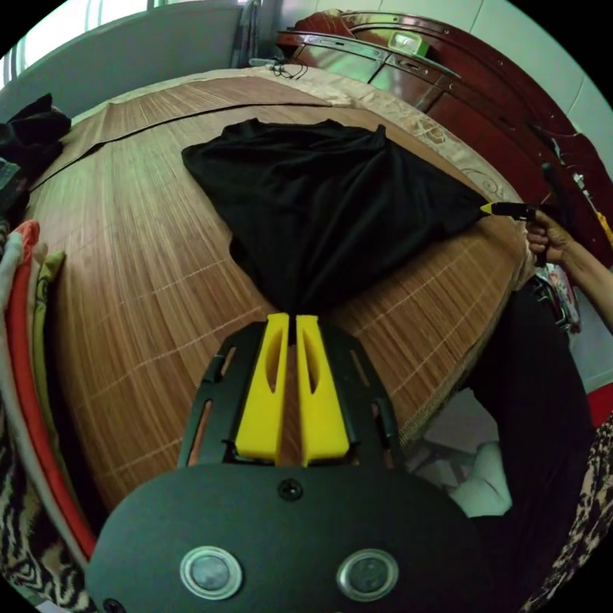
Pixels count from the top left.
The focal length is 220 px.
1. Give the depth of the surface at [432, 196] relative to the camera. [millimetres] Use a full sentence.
In camera coordinates, the surface at [432, 196] has a depth of 351 mm.
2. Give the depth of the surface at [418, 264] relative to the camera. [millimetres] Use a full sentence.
In camera coordinates, the surface at [418, 264] has a depth of 271 mm.
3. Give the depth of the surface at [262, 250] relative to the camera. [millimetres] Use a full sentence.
In camera coordinates, the surface at [262, 250] has a depth of 220 mm.
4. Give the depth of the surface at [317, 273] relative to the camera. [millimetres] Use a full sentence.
In camera coordinates, the surface at [317, 273] has a depth of 217 mm.
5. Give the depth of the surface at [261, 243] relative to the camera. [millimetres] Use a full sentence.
In camera coordinates, the surface at [261, 243] has a depth of 225 mm.
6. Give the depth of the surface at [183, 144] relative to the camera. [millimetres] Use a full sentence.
In camera coordinates, the surface at [183, 144] has a depth of 310 mm.
